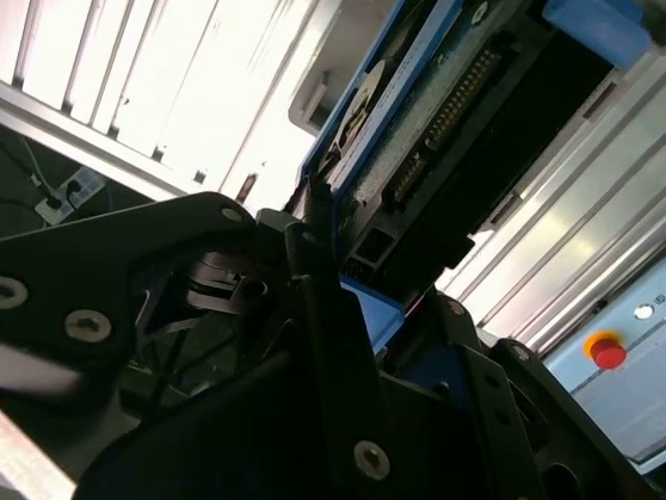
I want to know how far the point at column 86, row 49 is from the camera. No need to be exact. 37 cm
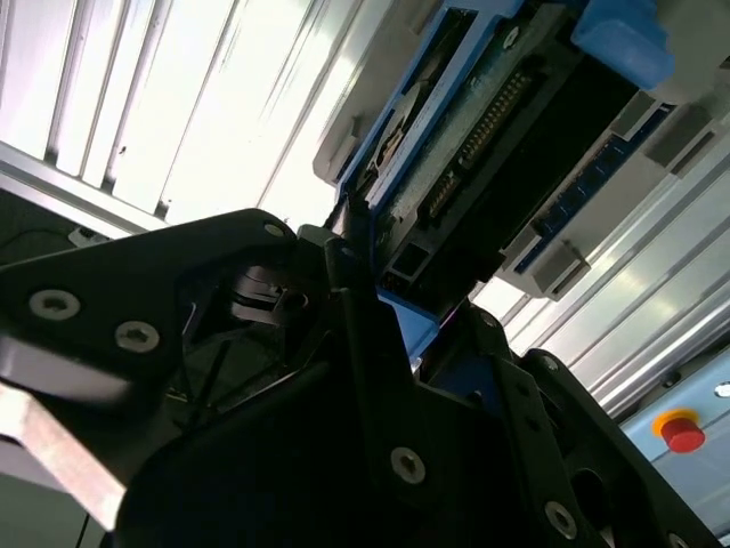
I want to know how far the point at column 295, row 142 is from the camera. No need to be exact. 31 cm
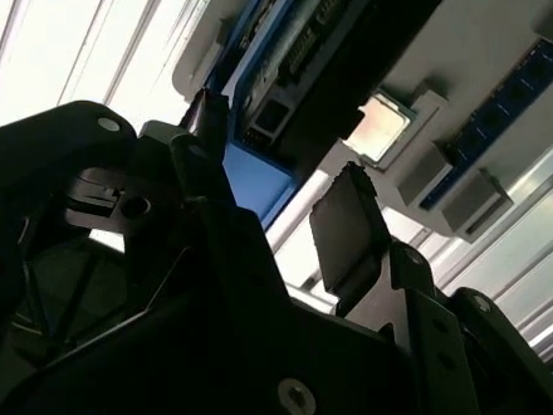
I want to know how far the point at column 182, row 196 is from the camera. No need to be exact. 10 cm
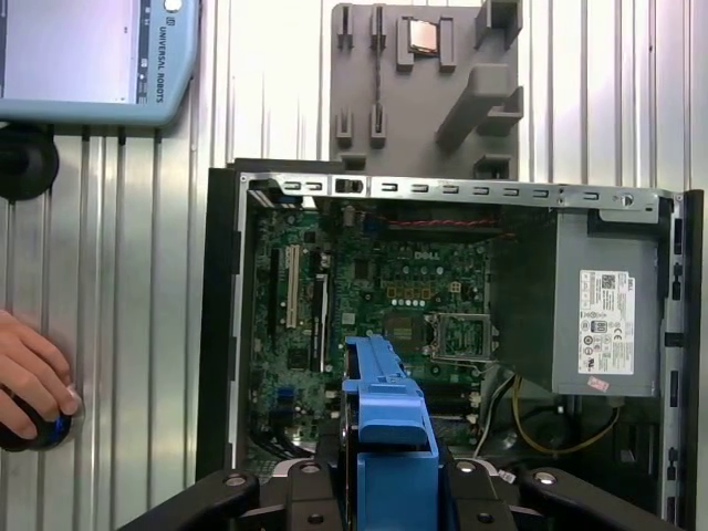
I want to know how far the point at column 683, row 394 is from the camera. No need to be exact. 32 cm
